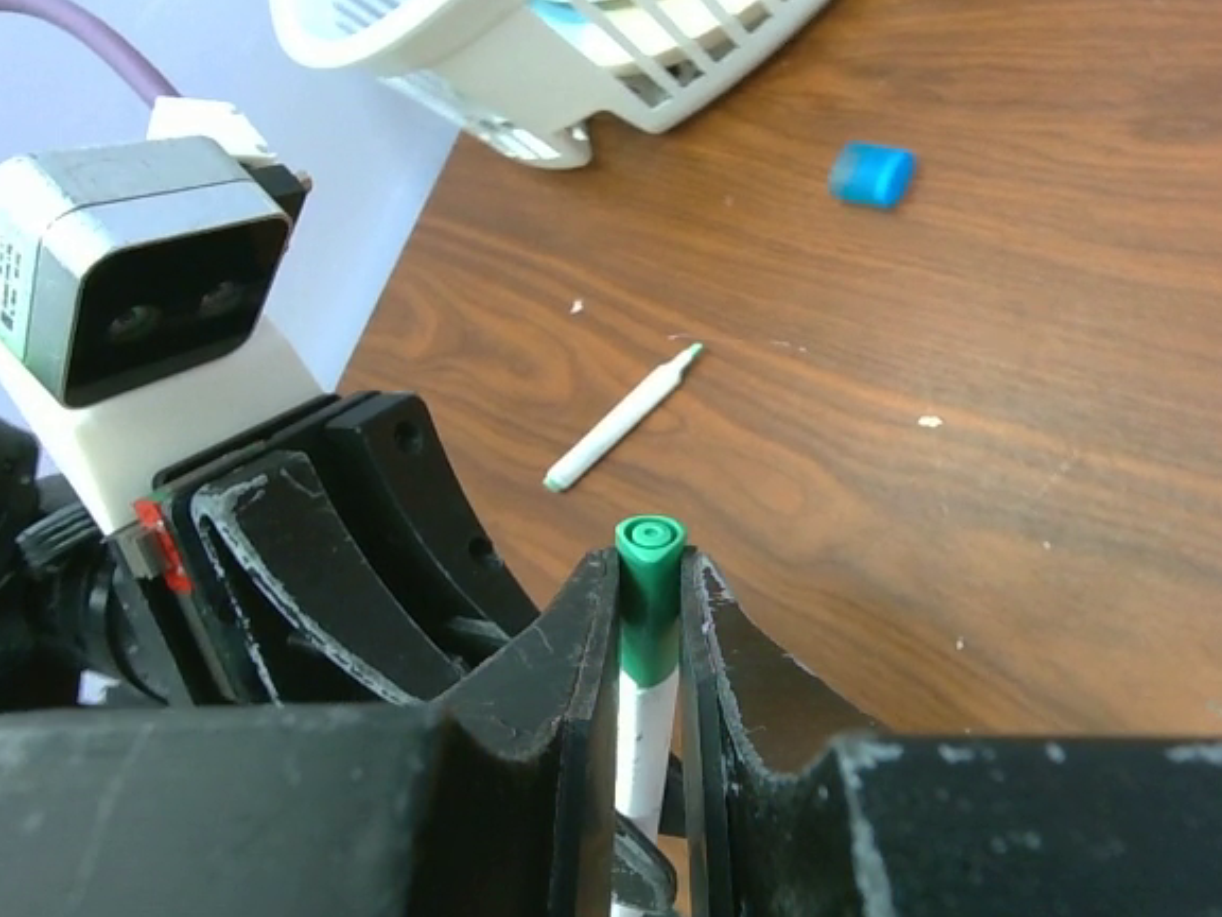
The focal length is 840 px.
How much is the width of the blue cap at <875, 172>?
[A] 0.034 meters [B] 0.052 meters
Answer:
[A] 0.034 meters
Work out how far the white basket at <516, 43> is from the green cap at <652, 542>.
[A] 0.340 meters [B] 0.100 meters [C] 0.184 meters [D] 0.054 meters
Answer:
[A] 0.340 meters
From the camera's point of view, which is nearer: the white basket or the green cap at <652, 542>?
[A] the green cap [B] the white basket
Answer:
[A] the green cap
